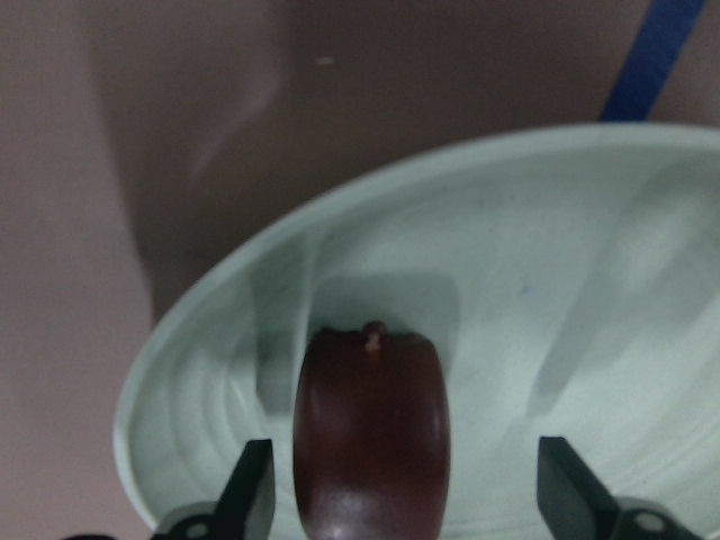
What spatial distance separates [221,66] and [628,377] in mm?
141

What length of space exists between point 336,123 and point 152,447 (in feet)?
0.303

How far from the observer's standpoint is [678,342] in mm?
148

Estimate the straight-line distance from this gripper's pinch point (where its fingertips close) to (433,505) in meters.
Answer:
0.042

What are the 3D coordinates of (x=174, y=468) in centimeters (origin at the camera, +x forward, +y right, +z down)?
(14.3, -5.2, 5.5)

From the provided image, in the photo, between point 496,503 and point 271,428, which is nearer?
point 271,428

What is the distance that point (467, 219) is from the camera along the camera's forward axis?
0.374ft

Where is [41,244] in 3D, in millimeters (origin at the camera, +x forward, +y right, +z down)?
(114, -71, -5)

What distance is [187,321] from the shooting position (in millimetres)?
98

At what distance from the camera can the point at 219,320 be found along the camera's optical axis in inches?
4.65

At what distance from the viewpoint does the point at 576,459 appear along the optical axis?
13.3 cm

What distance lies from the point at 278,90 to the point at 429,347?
0.221ft

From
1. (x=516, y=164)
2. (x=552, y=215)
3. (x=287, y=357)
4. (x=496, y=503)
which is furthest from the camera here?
(x=496, y=503)

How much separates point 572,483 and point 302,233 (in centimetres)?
9.1

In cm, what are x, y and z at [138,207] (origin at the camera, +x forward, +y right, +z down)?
(10.9, -4.8, -1.3)

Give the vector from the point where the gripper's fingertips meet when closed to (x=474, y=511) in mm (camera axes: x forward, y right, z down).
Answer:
(41, 30, 35)

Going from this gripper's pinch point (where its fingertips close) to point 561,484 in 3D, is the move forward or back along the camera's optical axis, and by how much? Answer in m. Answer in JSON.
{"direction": "back", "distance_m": 0.028}

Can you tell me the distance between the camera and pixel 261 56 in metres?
0.092

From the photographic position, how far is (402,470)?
0.370 ft

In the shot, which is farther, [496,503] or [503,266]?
[496,503]

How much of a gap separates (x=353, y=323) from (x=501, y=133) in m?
0.058

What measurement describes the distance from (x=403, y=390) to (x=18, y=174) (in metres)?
0.090

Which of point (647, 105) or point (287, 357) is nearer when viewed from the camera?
point (647, 105)

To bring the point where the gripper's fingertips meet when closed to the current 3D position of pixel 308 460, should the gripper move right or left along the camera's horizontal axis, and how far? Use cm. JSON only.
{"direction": "left", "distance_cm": 2.4}

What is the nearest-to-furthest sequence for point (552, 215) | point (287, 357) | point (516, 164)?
point (516, 164) < point (552, 215) < point (287, 357)

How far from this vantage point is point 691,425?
0.172 metres

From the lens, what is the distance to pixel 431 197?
10.4cm
